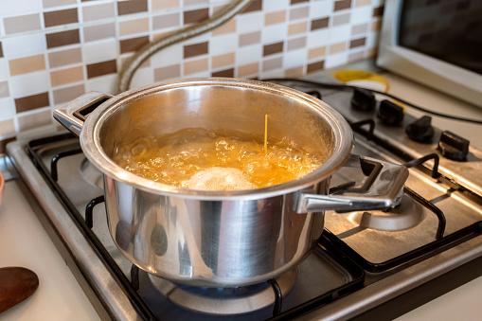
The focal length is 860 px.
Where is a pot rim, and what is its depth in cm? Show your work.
Pixel: (215, 195)
Endpoints: (80, 140), (351, 142)
Size in the image = √((351 - 80)² + (142 - 140)²) = 271 px
True size ≈ 23.5 cm
Depth = focal length × true size / size in the image = 860 × 23.5 / 271 = 74.6 cm
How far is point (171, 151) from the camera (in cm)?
87.7
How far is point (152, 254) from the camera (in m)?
0.745
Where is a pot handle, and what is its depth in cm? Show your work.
Pixel: (363, 195)
Endpoints: (295, 209), (407, 174)
Size in the image = √((407 - 295)² + (209 - 174)²) = 117 px
True size ≈ 9.9 cm
Depth = focal length × true size / size in the image = 860 × 9.9 / 117 = 72.8 cm
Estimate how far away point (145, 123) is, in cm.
86.4
